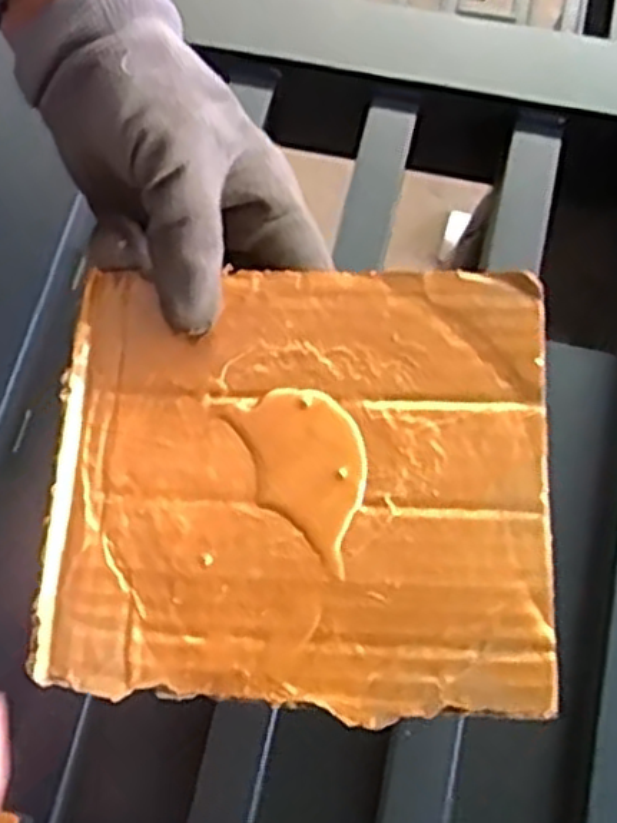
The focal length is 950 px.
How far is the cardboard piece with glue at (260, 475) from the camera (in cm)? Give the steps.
Edges: (47, 508), (550, 508)
Real span ≈ 16.6 cm
Span in the image = 550 - 47 = 503 px
Depth = focal length × real span / span in the image = 950 × 16.6 / 503 = 31.4 cm
